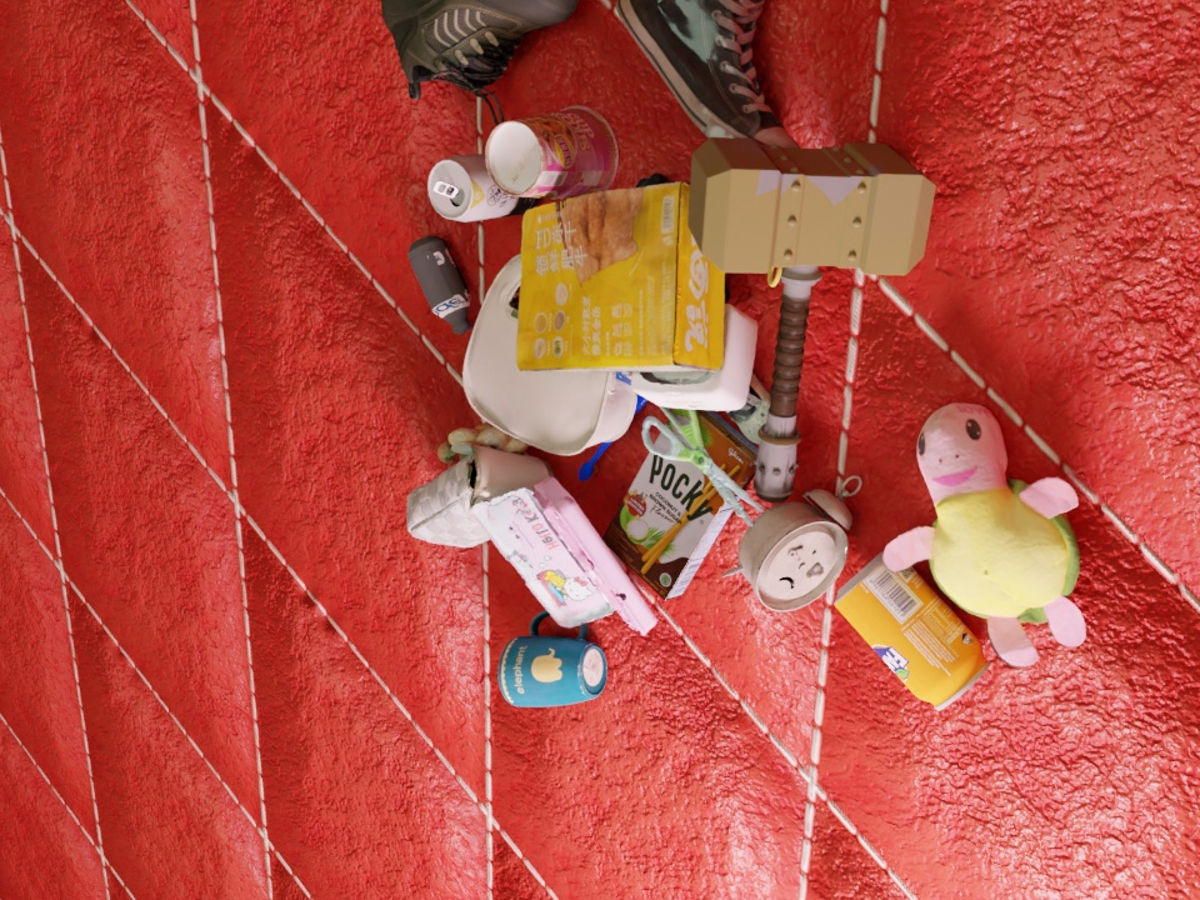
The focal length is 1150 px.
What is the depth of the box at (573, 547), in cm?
122.8
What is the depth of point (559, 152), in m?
1.076
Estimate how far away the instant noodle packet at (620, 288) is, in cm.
107.9
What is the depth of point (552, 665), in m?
1.280
